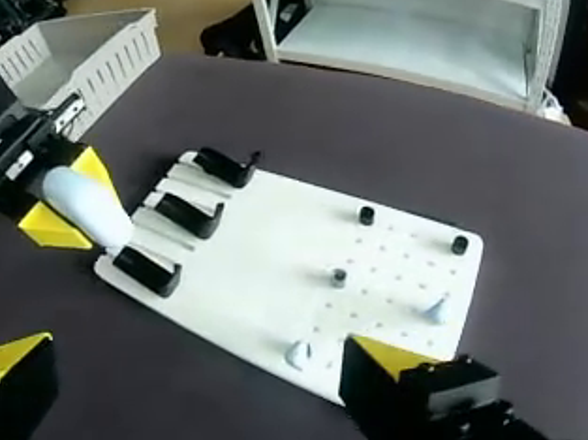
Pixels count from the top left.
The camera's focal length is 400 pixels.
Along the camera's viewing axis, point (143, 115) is 46 cm out.
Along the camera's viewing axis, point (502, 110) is 39 cm out.
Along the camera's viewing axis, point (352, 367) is 11 cm out.
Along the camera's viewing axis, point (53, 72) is 60 cm out.
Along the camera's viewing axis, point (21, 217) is 19 cm out.
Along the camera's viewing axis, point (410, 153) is 37 cm out.
